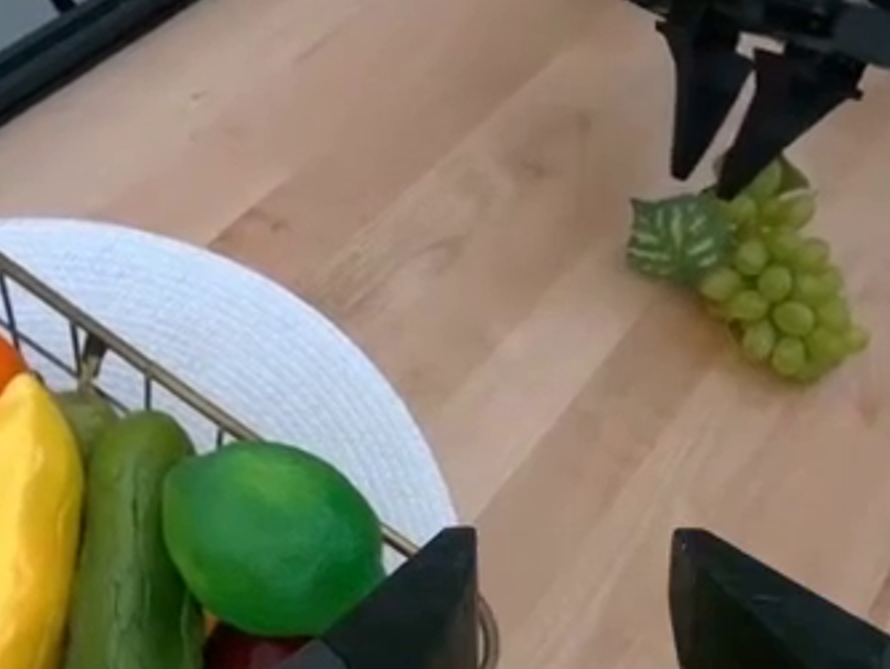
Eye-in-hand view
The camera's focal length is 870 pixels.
**Question:** The cucumber at [131, 654] sideways from the fingers: how far?
**Answer:** 111 mm left

